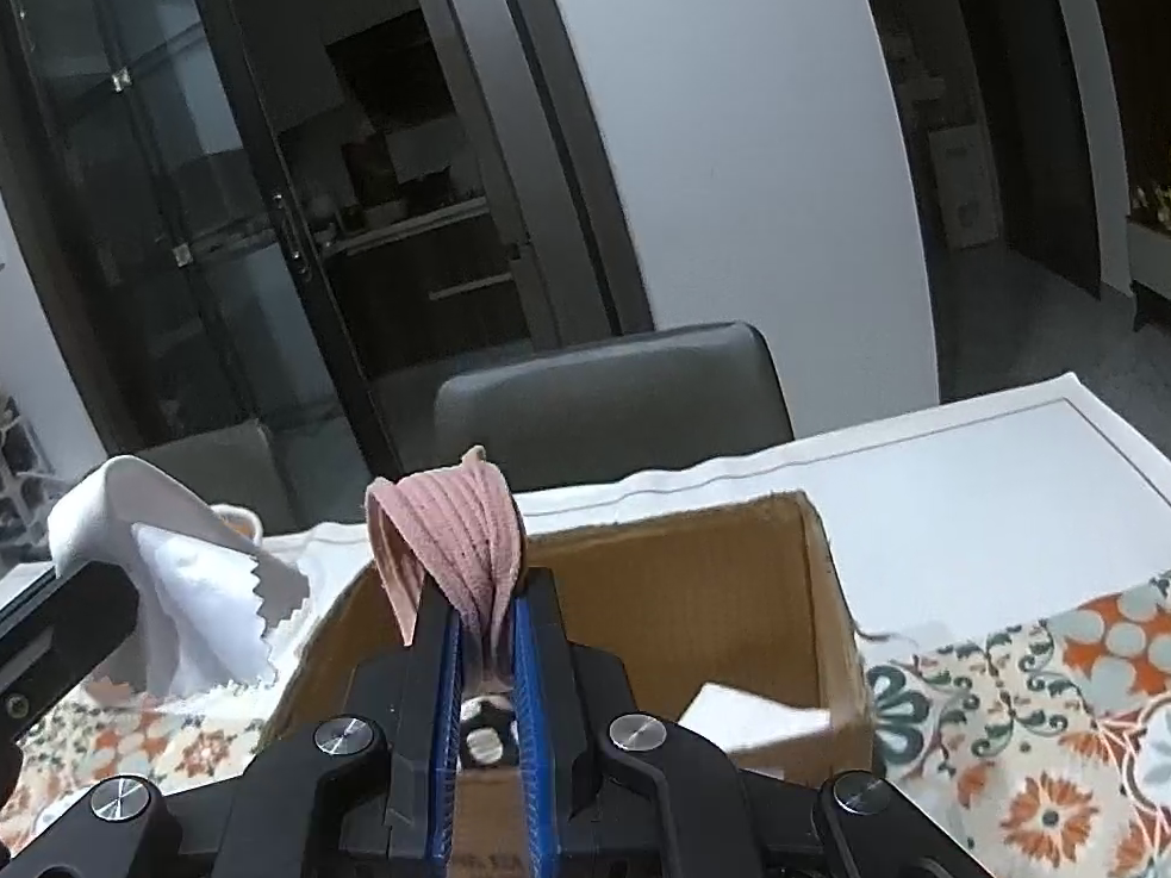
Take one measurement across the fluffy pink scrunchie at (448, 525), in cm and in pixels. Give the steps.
True size ~ 3.7 cm
Edge pixels: (425, 472), (494, 684)
Apparent size = sqrt((494 - 425)**2 + (684 - 472)**2) = 223 px
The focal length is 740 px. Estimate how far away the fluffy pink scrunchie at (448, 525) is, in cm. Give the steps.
Distance = focal length * true size / apparent size = 740 * 3.7 / 223 = 12.3 cm
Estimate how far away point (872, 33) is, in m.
1.13
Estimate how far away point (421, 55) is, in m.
3.35
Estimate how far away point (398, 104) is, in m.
3.51
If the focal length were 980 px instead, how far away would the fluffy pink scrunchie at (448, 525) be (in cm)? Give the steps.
Distance = focal length * true size / apparent size = 980 * 3.7 / 223 = 16.3 cm
